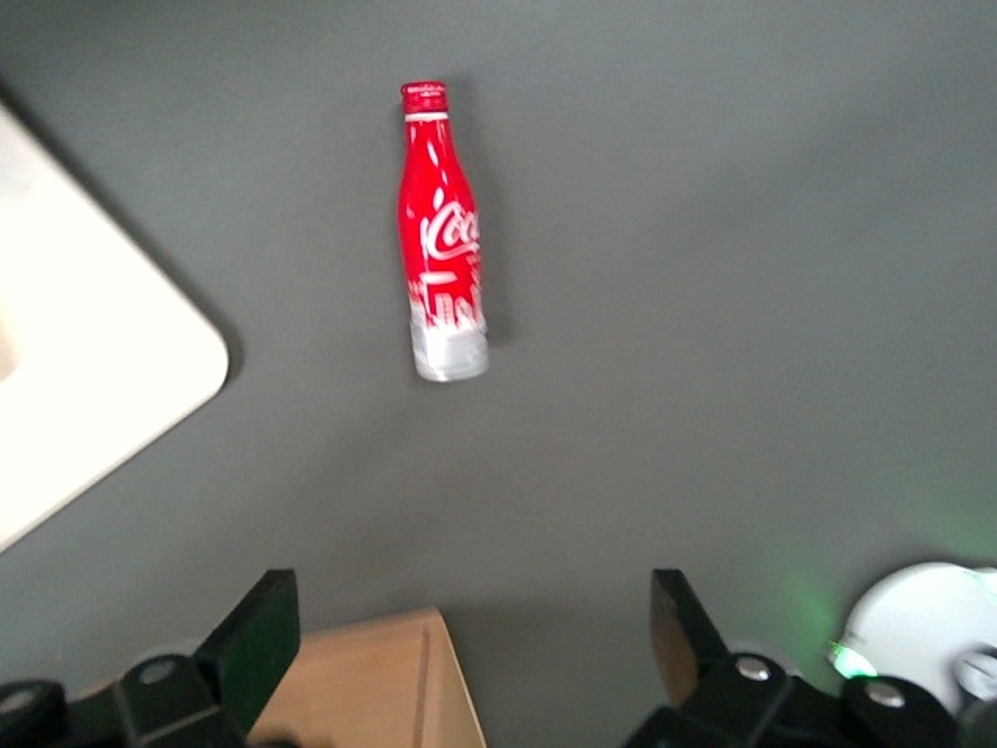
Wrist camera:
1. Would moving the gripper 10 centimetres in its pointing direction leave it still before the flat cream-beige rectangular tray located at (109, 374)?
Yes.
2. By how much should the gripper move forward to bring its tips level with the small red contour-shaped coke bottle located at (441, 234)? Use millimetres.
231 millimetres.
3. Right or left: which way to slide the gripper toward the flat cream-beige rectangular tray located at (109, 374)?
Left.
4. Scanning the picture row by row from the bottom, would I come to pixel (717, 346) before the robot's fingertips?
No.
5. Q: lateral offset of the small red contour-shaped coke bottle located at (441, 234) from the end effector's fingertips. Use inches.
1.2 inches left.
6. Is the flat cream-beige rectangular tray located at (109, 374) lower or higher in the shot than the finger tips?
Higher.
